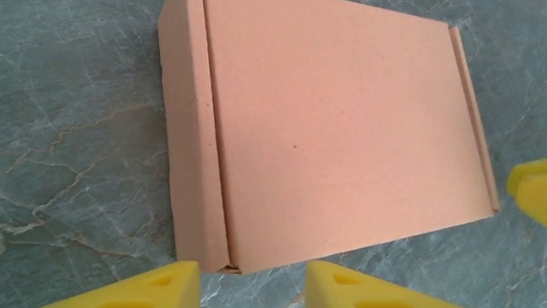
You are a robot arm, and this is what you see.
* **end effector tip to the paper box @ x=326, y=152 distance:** 6 cm
